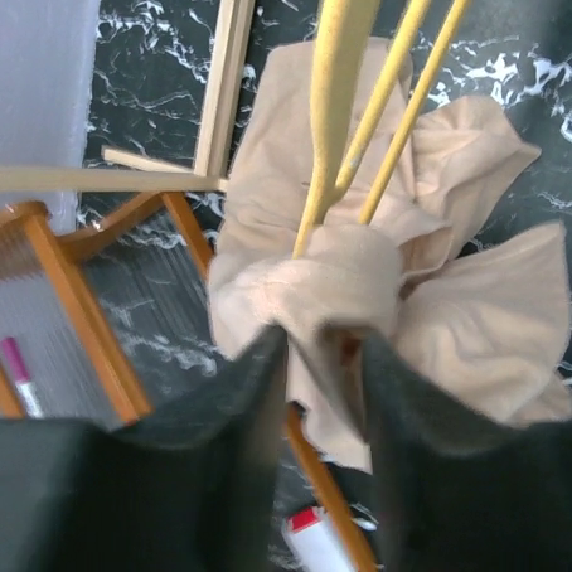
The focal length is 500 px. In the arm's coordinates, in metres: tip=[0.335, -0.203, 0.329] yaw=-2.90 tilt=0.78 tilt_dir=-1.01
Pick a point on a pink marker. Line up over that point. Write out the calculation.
Pink marker: at (25, 386)
Spot straight below the gripper: (322, 335)
Gap right in the image ~ -0.326 m
Gap up in the image ~ -0.116 m
Image right, in the arm's axes = (cos(yaw), sin(yaw)) = (cos(-2.90), sin(-2.90)) = (-0.971, -0.239)
Image up, in the arm's axes = (-sin(yaw), cos(yaw)) = (0.239, -0.971)
Move = gap right * image right + gap up * image up = -0.326 * (-0.971, -0.239) + (-0.116) * (0.239, -0.971) = (0.289, 0.191) m
Target = tip + move = (0.335, -0.203) + (0.289, 0.191) = (0.624, -0.012) m
Distance to move = sqrt(0.289**2 + 0.191**2) = 0.346 m
Already lined up (within 0.02 m)? 0.346 >= 0.02, so no
